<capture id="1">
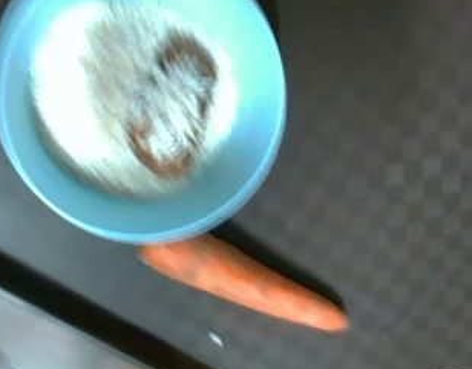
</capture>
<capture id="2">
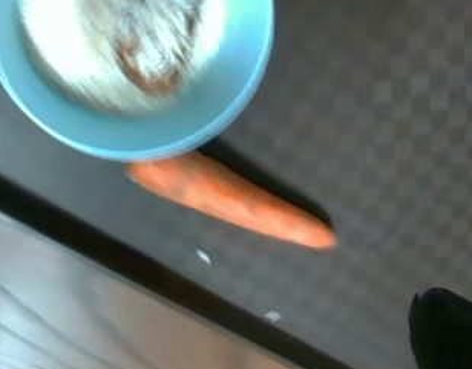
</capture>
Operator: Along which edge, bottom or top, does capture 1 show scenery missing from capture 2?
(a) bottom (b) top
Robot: b
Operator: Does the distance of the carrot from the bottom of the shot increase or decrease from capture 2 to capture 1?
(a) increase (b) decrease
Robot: b
